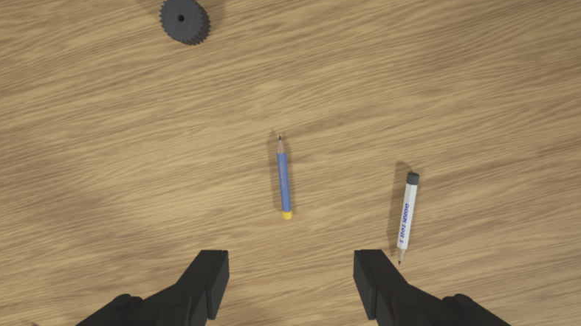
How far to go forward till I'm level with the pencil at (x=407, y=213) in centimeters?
Roughly 15.2 centimetres
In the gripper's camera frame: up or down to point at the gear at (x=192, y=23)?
Up
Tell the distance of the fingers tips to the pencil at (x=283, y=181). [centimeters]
Roughly 15.2 centimetres
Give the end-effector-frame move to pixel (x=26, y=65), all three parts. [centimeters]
Left by 24.0 centimetres, up by 9.4 centimetres, forward by 15.3 centimetres
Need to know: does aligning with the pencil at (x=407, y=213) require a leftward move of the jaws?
Nope
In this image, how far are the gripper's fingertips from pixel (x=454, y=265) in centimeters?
Roughly 27.0 centimetres
